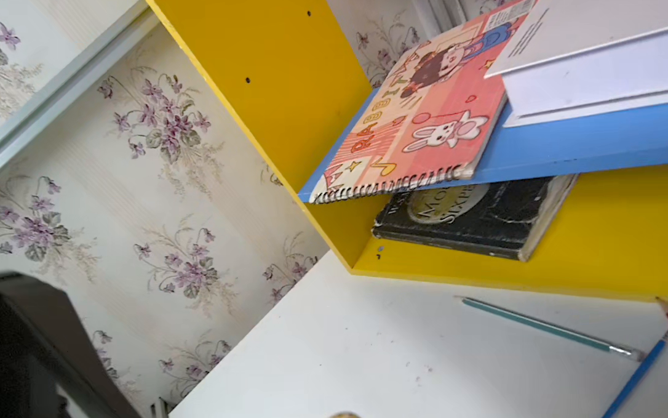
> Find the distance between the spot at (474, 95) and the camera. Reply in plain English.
Depth: 0.414 metres.
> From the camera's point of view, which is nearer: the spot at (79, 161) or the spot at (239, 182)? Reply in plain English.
Looks like the spot at (79, 161).
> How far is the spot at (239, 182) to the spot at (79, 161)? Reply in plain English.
Close to 0.219 metres.
